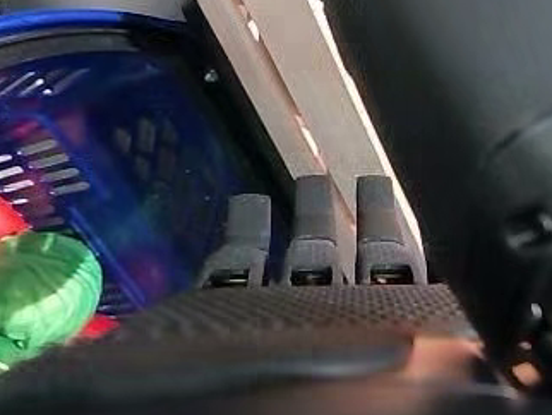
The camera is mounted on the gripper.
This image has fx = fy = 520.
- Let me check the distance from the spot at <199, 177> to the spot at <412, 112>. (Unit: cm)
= 35.6
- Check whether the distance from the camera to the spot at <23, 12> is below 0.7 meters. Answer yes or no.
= yes
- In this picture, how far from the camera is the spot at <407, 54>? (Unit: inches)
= 2.5
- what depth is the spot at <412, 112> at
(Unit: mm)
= 64
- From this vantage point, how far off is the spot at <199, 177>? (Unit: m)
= 0.411
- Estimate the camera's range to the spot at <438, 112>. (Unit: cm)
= 6.0
